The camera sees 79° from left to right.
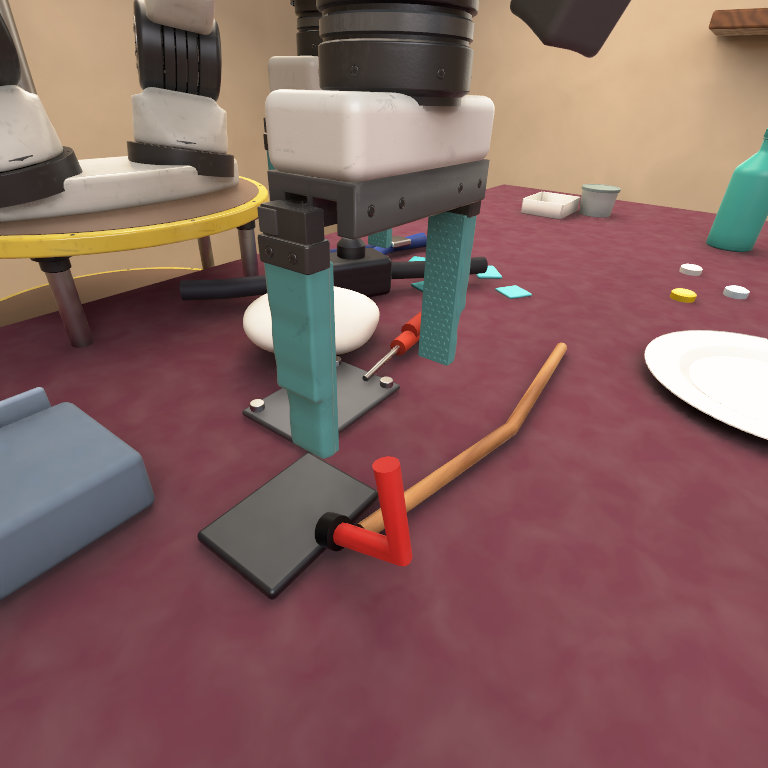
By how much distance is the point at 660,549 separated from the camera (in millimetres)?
389

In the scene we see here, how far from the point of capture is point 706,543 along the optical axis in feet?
1.30

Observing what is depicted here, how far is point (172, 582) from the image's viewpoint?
349 mm

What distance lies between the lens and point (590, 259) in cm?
108.1

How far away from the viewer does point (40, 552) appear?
340mm

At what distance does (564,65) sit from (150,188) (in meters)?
2.52

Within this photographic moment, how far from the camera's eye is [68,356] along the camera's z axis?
62.8cm

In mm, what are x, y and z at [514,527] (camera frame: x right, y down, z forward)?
(113, 124, 404)

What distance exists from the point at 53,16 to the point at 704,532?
2.45 metres

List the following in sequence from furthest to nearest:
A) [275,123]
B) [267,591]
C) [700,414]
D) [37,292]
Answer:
[37,292], [700,414], [267,591], [275,123]

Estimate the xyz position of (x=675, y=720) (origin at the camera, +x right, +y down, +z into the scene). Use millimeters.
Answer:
(176, 204, 282)

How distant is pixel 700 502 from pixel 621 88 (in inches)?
101.79

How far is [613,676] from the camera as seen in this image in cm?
30.3

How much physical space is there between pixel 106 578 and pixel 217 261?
2498 mm

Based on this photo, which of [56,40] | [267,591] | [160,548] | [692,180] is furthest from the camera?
[692,180]

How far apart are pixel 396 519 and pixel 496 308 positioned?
58.8 cm

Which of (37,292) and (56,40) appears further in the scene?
(56,40)

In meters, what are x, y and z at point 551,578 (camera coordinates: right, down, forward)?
(0.130, 0.151, 0.363)

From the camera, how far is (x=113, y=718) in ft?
0.90

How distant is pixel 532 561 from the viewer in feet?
1.23

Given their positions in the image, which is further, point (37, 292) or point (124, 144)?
point (124, 144)

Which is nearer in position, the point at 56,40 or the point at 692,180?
the point at 56,40

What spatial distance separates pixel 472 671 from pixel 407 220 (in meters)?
0.28
